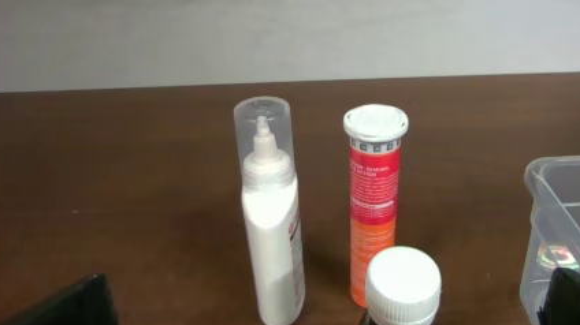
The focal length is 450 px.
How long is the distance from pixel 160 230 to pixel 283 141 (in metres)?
0.188

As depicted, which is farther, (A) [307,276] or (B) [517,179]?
(B) [517,179]

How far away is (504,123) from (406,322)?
39.0cm

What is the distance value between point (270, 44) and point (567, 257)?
468 millimetres

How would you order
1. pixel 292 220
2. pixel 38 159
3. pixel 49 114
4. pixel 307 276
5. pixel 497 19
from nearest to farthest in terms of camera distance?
pixel 292 220 < pixel 307 276 < pixel 38 159 < pixel 497 19 < pixel 49 114

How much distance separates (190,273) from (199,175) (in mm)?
131

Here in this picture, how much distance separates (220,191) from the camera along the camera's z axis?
0.424m

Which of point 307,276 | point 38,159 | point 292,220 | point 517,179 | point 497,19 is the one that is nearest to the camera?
point 292,220

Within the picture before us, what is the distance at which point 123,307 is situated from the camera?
0.321 m

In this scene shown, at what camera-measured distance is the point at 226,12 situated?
1.901 ft

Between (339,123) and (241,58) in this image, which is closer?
(339,123)

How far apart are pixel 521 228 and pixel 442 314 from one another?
4.53 inches

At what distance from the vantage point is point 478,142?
456mm

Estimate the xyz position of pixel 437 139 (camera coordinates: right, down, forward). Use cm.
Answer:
(16.0, -2.4, 46.8)

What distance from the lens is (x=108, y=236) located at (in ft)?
1.262

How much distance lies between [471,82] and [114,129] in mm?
461

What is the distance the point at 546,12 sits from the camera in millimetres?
546

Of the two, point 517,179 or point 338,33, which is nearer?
point 517,179

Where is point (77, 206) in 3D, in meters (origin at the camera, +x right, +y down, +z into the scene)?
(-0.191, 0.040, 0.425)

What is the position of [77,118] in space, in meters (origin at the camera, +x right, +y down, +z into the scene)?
(-0.263, -0.056, 0.577)

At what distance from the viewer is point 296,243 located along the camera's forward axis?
0.852 feet

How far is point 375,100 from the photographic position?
55.9cm

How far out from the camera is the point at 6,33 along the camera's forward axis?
0.615 meters
